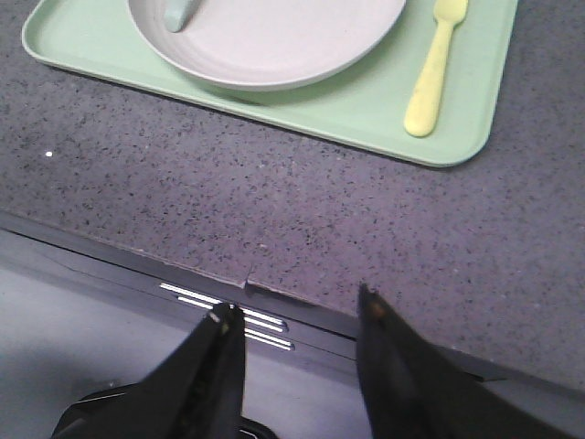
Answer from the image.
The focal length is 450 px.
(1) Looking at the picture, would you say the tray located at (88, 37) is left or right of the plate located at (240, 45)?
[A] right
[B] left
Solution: [B]
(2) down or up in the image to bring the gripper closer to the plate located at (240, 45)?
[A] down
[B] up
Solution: [B]
